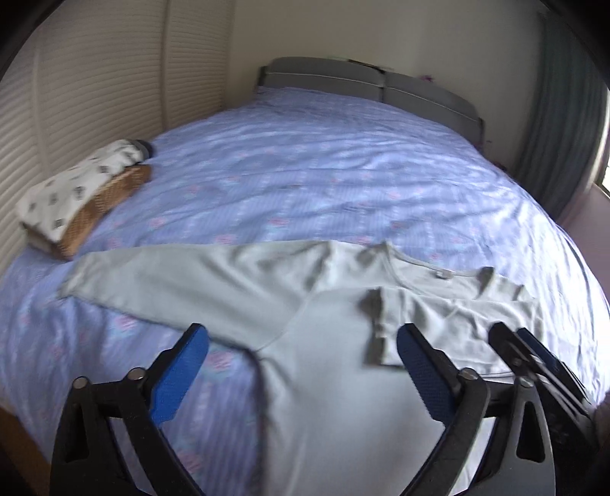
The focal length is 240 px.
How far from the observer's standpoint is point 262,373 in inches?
6.39

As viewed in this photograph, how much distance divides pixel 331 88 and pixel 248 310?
175.2 cm

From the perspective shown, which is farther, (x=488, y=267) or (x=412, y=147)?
(x=412, y=147)

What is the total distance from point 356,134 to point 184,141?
1.678ft

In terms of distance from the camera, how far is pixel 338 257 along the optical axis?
24.5cm

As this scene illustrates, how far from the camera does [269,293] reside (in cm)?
21.4

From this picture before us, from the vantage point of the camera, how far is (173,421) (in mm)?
122

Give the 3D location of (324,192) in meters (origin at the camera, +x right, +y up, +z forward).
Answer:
(0.034, 0.098, 0.337)

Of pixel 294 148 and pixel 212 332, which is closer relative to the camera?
pixel 212 332

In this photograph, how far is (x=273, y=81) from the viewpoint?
1.403m

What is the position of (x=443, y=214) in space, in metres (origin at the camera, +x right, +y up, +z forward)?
(0.240, 0.075, 0.341)

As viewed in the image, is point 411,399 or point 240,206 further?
point 240,206

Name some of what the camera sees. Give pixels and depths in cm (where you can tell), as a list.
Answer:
- pale grey-green long-sleeved shirt (324,343): 18.5 cm
- grey headboard (365,79): 134.1 cm
- blue floral bedspread (343,171): 39.1 cm
- louvred closet doors (76,95)
- curtain (564,114)

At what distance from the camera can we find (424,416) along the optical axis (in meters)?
0.143

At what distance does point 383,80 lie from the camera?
52.93 inches

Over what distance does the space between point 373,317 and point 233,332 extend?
0.408 feet

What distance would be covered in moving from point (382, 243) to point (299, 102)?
4.075 ft

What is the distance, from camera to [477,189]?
48.8cm
